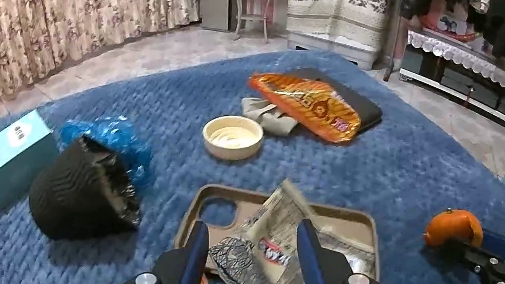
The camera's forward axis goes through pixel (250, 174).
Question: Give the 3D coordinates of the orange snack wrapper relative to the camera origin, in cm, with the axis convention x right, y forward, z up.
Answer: (6.7, 31.2, 6.5)

